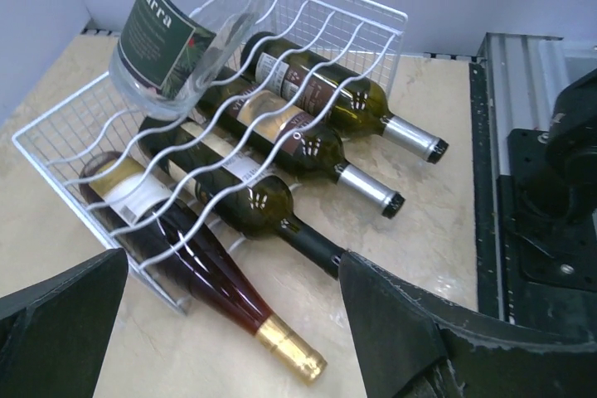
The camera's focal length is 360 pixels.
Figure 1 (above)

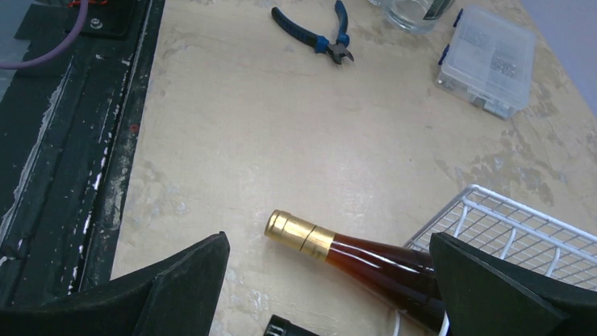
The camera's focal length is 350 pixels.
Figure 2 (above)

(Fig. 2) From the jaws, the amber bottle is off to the right as seen in the photo.
